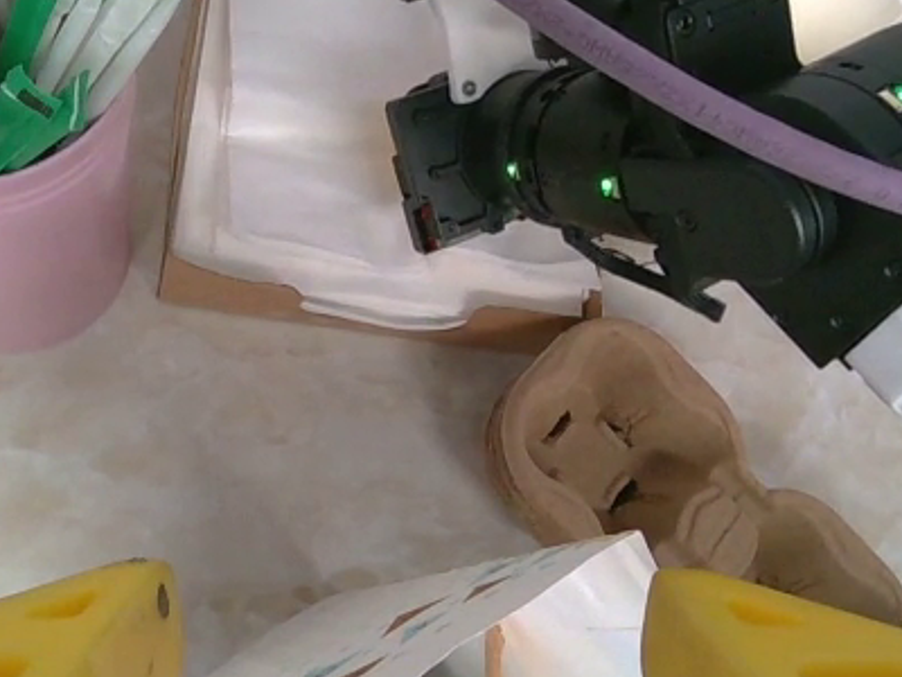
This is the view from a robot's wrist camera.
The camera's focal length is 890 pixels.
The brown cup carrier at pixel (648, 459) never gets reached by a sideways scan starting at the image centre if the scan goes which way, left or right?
Left.
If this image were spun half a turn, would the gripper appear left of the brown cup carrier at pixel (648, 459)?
No.
